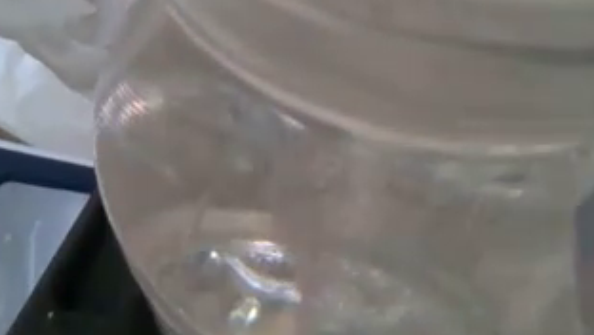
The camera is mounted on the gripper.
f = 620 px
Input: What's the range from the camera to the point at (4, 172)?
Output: 20.7 centimetres
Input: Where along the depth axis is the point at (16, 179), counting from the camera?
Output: 21.2 centimetres
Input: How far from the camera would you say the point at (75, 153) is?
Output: 25.2 centimetres
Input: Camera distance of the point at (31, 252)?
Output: 21.5 centimetres
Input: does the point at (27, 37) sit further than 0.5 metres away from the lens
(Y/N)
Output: N
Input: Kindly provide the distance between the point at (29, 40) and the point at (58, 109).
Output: 9.4 centimetres
